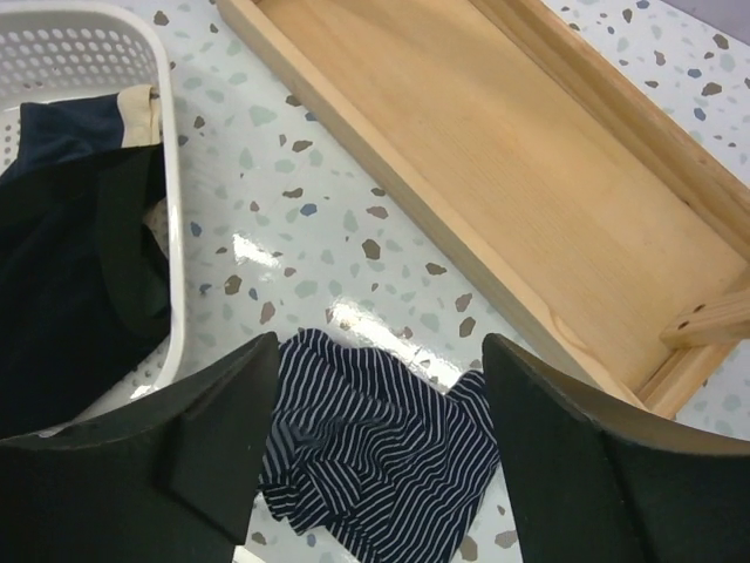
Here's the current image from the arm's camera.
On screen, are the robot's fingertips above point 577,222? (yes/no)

no

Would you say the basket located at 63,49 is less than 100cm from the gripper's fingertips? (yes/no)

yes

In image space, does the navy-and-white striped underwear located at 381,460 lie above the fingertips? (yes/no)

no

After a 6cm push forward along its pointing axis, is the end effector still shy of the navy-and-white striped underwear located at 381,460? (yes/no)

no

